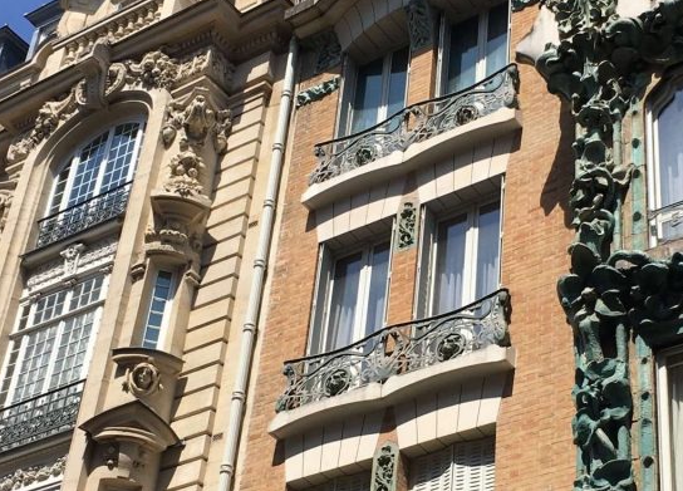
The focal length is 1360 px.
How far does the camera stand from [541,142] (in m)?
17.4

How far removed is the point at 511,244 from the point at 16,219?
31.6ft

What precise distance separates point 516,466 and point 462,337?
1990 mm

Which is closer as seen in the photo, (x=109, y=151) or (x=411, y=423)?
(x=411, y=423)

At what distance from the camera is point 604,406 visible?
43.3 ft

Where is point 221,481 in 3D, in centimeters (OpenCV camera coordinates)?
(-149, 294, 1703)

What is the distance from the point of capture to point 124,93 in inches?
901

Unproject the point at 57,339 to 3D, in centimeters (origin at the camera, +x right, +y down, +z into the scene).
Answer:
(-425, 141, 2069)

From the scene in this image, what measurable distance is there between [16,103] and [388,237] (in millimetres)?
9293

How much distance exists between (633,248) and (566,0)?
3.77 m

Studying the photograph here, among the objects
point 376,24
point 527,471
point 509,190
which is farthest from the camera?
point 376,24

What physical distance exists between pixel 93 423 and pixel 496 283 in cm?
566

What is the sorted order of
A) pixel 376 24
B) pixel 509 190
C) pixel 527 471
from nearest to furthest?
pixel 527 471 < pixel 509 190 < pixel 376 24

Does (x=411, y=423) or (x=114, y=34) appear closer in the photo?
(x=411, y=423)

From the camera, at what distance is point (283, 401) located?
57.0 feet

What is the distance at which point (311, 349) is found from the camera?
17835mm

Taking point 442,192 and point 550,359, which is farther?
point 442,192

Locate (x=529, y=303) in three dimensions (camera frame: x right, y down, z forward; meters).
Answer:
(2.21, 0.68, 15.93)

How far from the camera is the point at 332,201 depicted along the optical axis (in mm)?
19333

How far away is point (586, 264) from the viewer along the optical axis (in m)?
14.1

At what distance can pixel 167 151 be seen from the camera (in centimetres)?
2148

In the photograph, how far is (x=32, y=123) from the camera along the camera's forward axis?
24.8 metres

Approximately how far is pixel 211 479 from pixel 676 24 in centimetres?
801
